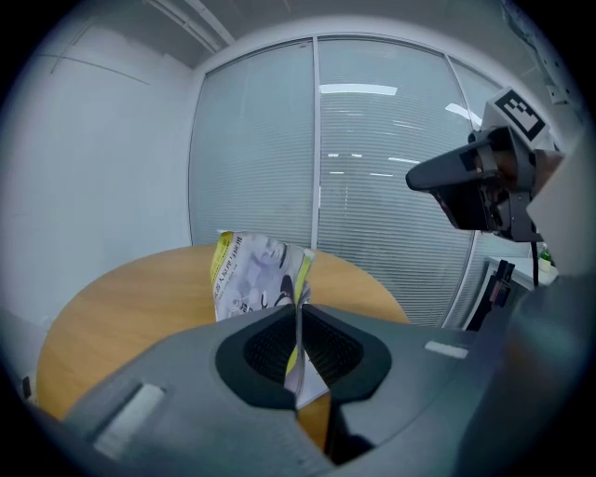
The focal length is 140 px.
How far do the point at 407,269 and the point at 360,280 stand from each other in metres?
0.585

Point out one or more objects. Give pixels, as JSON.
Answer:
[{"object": "book", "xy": [257, 275]}]

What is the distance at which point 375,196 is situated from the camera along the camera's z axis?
27.98 inches

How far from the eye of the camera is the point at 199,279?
36.3cm

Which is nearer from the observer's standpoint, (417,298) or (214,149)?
(417,298)

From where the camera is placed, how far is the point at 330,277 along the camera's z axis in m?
0.427

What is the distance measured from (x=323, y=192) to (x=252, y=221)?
0.498m

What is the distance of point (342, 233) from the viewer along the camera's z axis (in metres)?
0.796

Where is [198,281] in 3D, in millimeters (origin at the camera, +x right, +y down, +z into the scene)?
(-282, 128, 347)

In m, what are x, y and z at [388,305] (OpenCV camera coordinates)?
(0.218, 0.161, 0.279)

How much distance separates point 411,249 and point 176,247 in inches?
70.73

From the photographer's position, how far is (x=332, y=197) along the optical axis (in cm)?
77.2

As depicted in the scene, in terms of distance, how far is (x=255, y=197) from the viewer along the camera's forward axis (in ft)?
2.915

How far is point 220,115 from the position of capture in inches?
33.01

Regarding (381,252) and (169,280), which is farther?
(381,252)

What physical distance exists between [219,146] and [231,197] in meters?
0.426

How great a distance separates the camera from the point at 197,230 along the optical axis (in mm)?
1074
